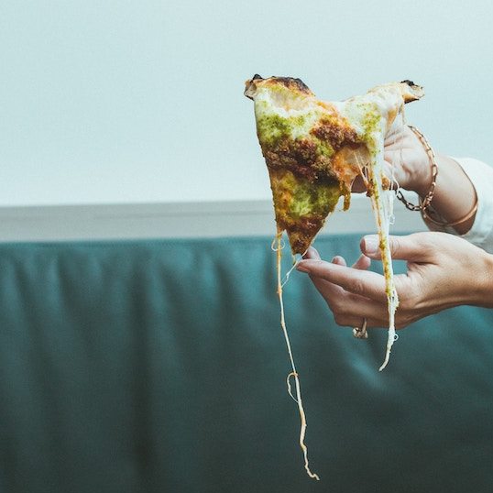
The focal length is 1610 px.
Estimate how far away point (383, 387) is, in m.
1.518
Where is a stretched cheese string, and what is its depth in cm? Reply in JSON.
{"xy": [293, 372], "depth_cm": 118.9}
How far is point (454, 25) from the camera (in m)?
1.745
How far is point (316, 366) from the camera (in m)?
1.520
